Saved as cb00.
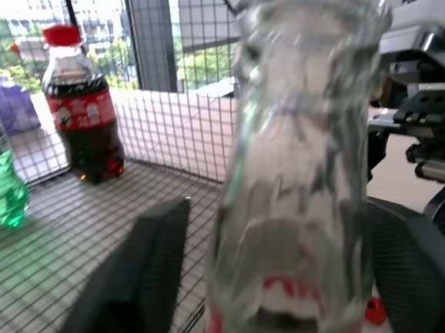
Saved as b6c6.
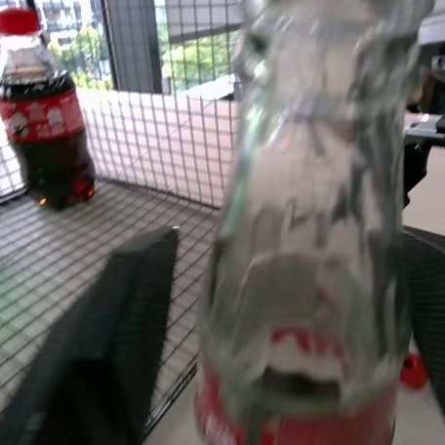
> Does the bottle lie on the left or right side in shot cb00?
left
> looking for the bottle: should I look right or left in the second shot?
left
